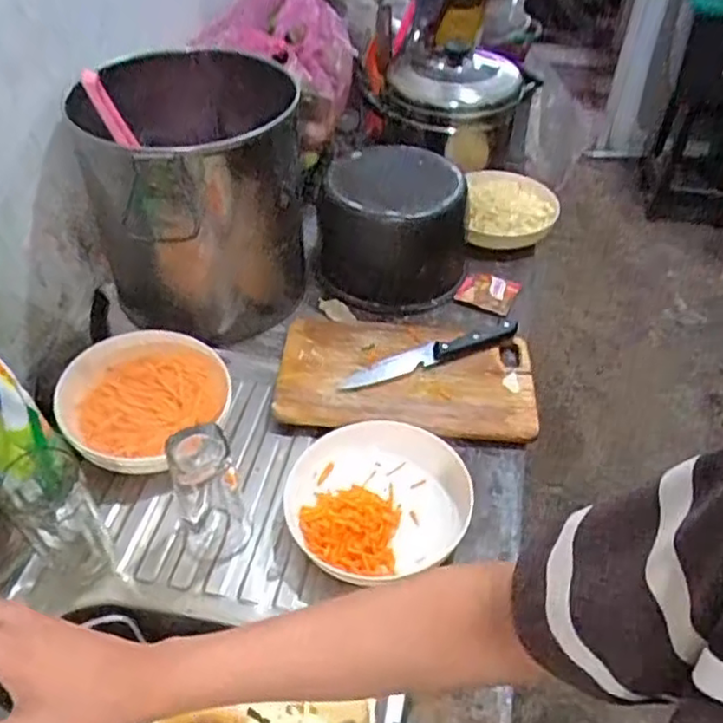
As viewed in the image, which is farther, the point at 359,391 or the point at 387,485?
the point at 359,391

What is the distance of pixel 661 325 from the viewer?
7.425ft

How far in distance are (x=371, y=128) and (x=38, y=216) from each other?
640 millimetres

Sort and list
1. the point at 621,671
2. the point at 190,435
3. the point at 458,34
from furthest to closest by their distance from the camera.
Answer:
the point at 458,34 > the point at 190,435 > the point at 621,671

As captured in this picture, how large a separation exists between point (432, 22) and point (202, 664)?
132.1cm

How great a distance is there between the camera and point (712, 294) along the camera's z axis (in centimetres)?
239.8

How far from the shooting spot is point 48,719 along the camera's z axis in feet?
1.284

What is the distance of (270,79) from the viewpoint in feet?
2.833

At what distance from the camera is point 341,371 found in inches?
33.76

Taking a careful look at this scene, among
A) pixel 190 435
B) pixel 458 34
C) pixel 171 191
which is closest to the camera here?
pixel 190 435

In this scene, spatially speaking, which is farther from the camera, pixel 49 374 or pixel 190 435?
pixel 49 374

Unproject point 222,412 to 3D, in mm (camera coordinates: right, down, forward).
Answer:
(-158, 58, 776)

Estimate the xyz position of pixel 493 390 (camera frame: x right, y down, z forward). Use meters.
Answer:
(0.161, 0.035, 0.834)

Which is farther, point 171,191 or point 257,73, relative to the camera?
point 257,73

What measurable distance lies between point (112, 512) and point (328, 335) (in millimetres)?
350

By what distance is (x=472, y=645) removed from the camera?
16.09 inches

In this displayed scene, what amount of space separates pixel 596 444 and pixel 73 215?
4.985ft

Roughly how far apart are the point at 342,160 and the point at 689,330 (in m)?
1.677

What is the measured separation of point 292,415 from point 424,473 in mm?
172

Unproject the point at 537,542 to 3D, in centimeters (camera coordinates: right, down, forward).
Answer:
(10.0, 10.2, 38.6)

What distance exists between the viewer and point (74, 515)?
616 mm

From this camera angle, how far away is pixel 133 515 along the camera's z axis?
73.4cm

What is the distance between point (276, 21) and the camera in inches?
48.23
